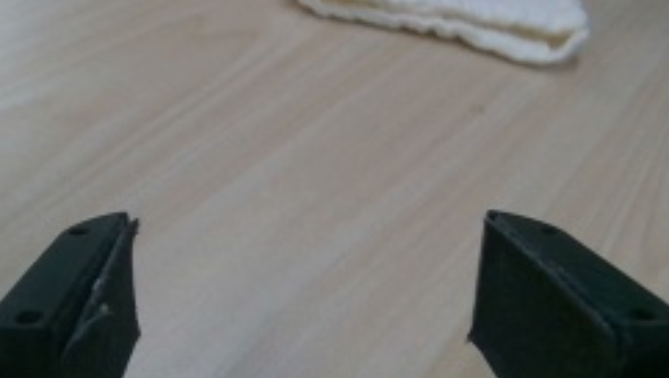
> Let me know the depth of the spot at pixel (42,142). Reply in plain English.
About 18.5 cm from the camera.
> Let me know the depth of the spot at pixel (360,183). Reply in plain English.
About 20.8 cm from the camera.
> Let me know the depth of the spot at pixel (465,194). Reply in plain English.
About 21.7 cm from the camera.
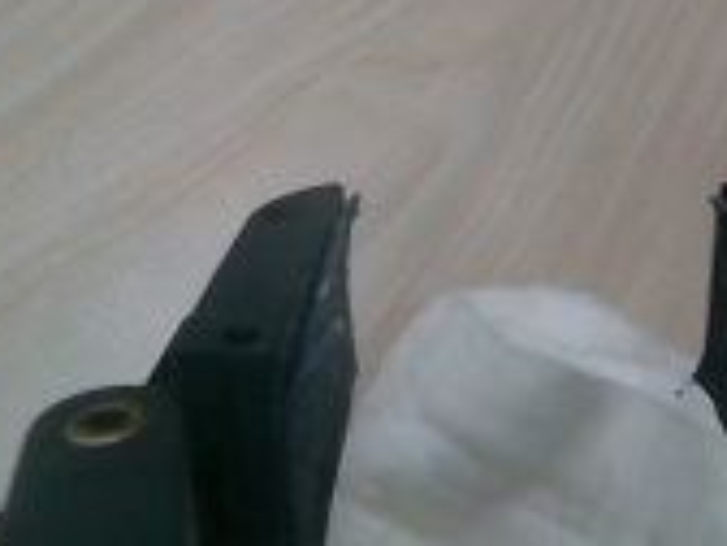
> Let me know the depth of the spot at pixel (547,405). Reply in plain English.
About 14.9 cm from the camera.
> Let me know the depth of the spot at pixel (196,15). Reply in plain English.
About 17.7 cm from the camera.
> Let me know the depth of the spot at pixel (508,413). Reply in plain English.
About 14.8 cm from the camera.
